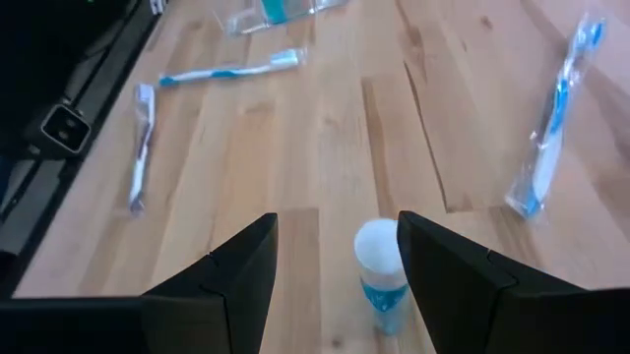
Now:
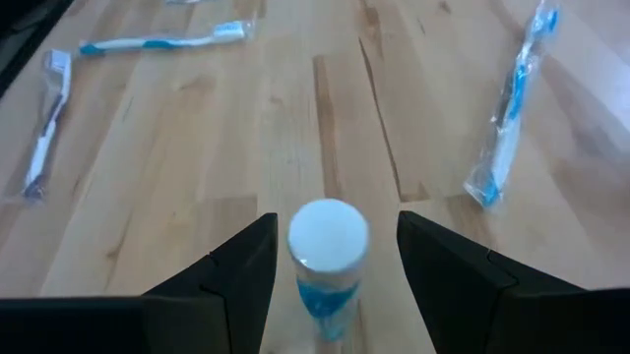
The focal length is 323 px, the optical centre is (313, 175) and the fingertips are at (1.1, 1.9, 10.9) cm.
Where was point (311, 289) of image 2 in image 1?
[371, 288]
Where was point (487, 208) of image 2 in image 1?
[529, 219]
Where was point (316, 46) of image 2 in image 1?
[364, 69]
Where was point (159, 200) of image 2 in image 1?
[236, 211]
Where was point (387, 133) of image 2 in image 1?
[432, 149]
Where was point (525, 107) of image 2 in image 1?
[566, 122]
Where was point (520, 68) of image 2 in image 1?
[561, 84]
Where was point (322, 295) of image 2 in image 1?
[379, 293]
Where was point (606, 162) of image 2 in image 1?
out of view
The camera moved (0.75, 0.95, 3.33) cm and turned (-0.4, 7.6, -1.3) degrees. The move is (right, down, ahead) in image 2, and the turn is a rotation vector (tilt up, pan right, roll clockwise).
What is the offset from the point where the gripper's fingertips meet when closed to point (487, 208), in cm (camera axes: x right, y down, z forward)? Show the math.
Match in image 1: (529, 219)
Lens distortion: small
Corrected for the turn = (529, 219) rotated by (0.4, -7.6, 1.3) degrees = (471, 218)
Disparity in x = 471 − 487 = -16 px
Pixels from centre = 471 − 313 = 158 px
Depth = (focal length × move right − pixels from centre × move ahead) / disparity = (323 × 0.75 − 158 × 3.33) / (-16) = (242.25 − 526.14) / (-16) = -283.89 / (-16) = 17.7 cm
Right of the camera = (x − centre x) × depth / focal length = (487 − 313) × 17.7 / 323 = 9.5 cm
Down from the camera = (y − centre y) × depth / focal length = (208 − 175) × 17.7 / 323 = 1.8 cm
From the fingertips = (right, down, depth) − fingertips = (9.5, 1.8, 17.7) − (1.1, 1.9, 10.9) = (8.4, -0.1, 6.8) cm
Between the fingers? no
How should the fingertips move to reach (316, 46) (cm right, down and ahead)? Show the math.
Match in image 1: (364, 69)
Lens distortion: small
Corrected for the turn = (364, 69) rotated by (0.4, -7.6, 1.3) degrees = (323, 69)
Disparity in y = 69 − 46 = 23 px
Pixels from centre = 69 − 175 = -106 px
Depth = (focal length × move down − pixels from centre × move ahead) / disparity = (323 × 0.95 − (-106) × 3.33) / 23 = (306.85 − (-352.98)) / 23 = 659.83 / 23 = 28.7 cm
Right of the camera = (x − centre x) × depth / focal length = (316 − 313) × 28.7 / 323 = 0.3 cm
Down from the camera = (y − centre y) × depth / focal length = (46 − 175) × 28.7 / 323 = -11.5 cm
From the fingertips = (right, down, depth) − fingertips = (0.3, -11.5, 28.7) − (1.1, 1.9, 10.9) = (-0.8, -13.4, 17.8) cm
Between the fingers? no
